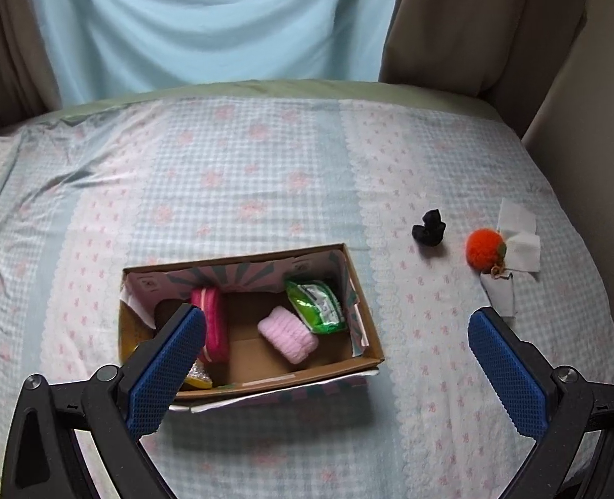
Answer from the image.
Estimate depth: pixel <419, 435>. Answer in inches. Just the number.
15.2
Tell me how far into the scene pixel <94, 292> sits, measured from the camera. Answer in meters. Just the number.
0.474
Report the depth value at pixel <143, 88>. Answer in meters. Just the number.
0.891
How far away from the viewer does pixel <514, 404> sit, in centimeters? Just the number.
7.2
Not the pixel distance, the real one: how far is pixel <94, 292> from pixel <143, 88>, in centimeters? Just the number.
78.4
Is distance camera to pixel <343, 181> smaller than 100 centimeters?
Yep
